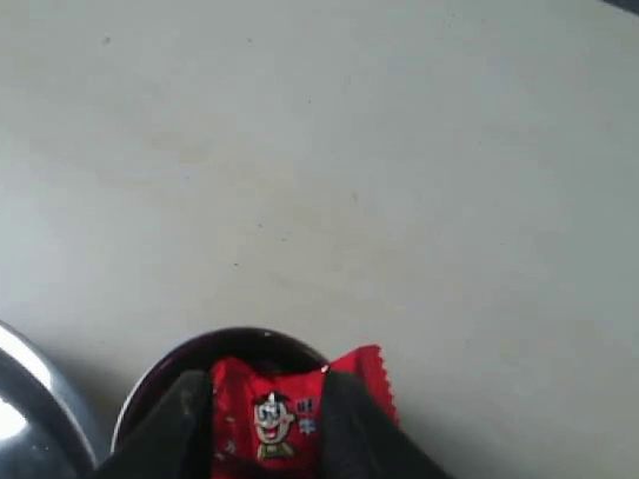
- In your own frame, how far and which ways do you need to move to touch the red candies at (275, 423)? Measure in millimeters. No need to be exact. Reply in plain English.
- Approximately 1 millimeter to the right, 8 millimeters down and 7 millimeters forward.
